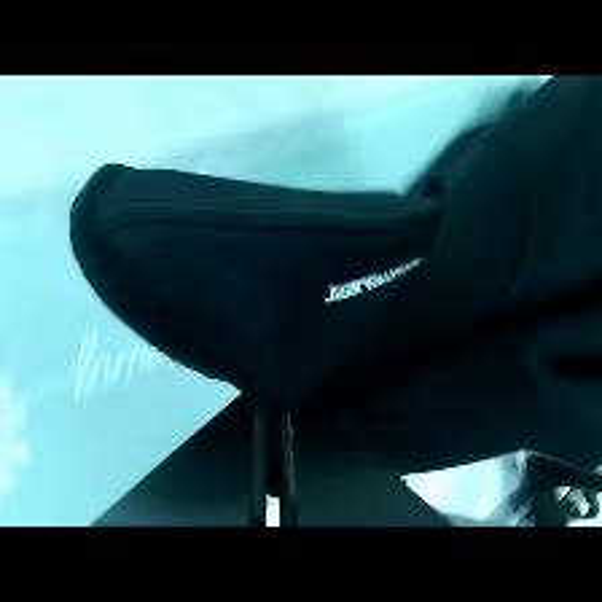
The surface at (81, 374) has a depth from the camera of 42 centimeters.
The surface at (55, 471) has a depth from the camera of 40 centimeters.
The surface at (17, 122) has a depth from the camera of 42 centimeters.
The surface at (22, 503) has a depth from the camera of 39 centimeters.
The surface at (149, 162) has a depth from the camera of 47 centimeters.
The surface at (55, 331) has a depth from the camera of 42 centimeters.
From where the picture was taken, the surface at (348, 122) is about 57 centimeters away.
